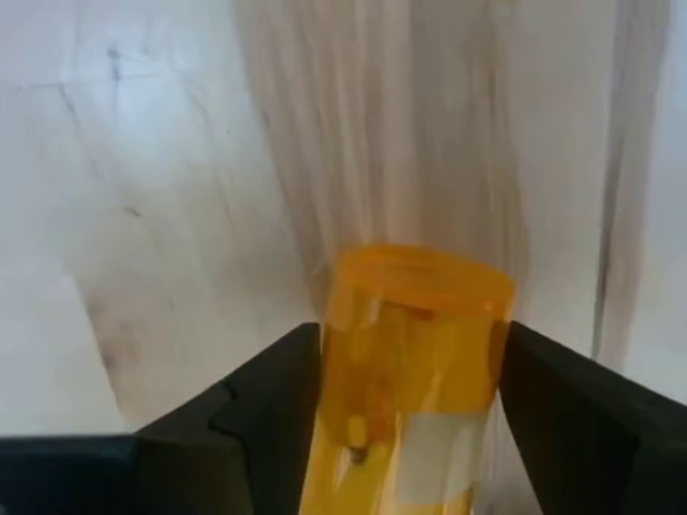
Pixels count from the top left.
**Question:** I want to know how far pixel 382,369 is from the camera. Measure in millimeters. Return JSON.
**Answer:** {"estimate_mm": 89}

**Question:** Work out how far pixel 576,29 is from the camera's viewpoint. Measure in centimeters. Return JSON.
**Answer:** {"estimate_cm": 10.3}

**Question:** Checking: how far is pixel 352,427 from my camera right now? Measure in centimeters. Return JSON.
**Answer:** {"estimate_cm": 9.2}

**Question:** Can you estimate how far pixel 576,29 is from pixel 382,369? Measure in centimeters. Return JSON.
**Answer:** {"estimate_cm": 8.8}

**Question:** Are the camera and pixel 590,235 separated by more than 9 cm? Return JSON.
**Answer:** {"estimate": true}

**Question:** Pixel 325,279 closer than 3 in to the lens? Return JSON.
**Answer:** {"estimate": false}

